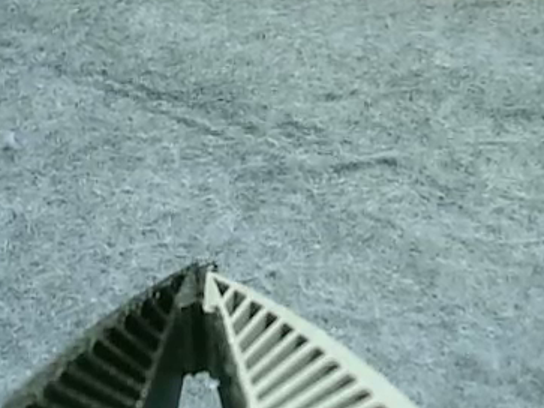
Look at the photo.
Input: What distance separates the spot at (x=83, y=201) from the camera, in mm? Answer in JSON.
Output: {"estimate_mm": 216}
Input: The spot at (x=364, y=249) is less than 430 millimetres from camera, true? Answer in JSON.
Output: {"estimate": true}
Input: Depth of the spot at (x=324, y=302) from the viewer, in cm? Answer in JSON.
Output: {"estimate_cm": 20.0}
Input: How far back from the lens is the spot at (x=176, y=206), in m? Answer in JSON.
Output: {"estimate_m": 0.215}
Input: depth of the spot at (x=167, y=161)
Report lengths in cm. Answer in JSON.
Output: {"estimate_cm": 22.1}
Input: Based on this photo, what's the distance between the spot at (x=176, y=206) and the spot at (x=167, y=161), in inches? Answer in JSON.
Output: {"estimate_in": 0.7}
